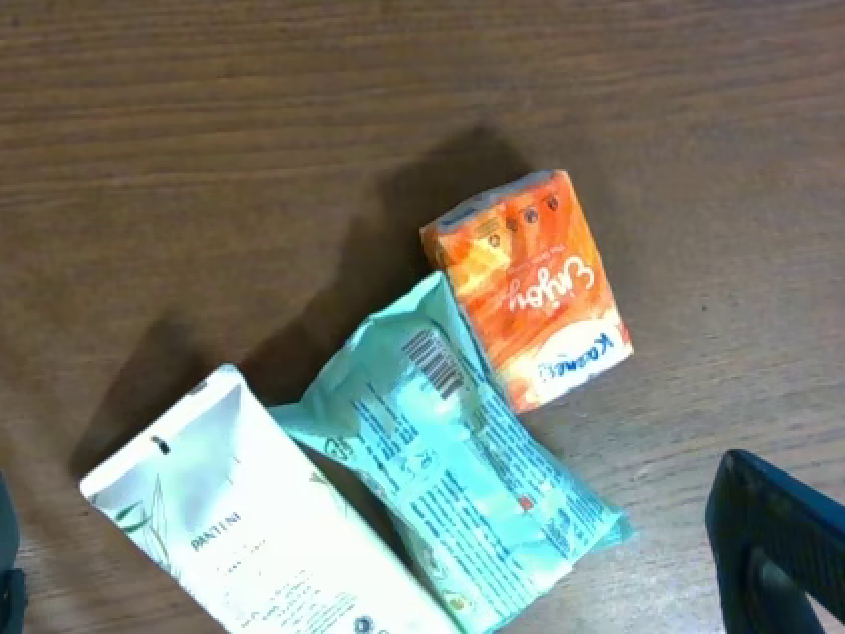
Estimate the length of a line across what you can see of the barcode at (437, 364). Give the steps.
True span ≈ 2.4 cm
Edges: (414, 335), (458, 390)
Span in pixels = √((458 − 414)² + (390 − 335)²) = 70 px
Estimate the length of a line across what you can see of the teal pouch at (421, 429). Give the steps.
True span ≈ 11.2 cm
Edges: (353, 337), (544, 593)
Span in pixels = √((544 − 353)² + (593 − 337)²) = 319 px
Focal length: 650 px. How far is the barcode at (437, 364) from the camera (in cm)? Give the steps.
Depth = focal length × true span / span in pixels = 650 × 2.4 / 70 = 22.3 cm
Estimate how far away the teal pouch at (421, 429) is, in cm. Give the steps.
Depth = focal length × true span / span in pixels = 650 × 11.2 / 319 = 22.8 cm
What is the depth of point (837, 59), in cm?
25.6
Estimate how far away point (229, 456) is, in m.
0.22
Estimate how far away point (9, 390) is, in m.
0.23
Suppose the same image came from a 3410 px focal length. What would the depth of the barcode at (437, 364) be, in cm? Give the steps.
Depth = focal length × true span / span in pixels = 3410 × 2.4 / 70 = 116.9 cm
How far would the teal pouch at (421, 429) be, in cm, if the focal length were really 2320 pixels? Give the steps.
Depth = focal length × true span / span in pixels = 2320 × 11.2 / 319 = 81.5 cm
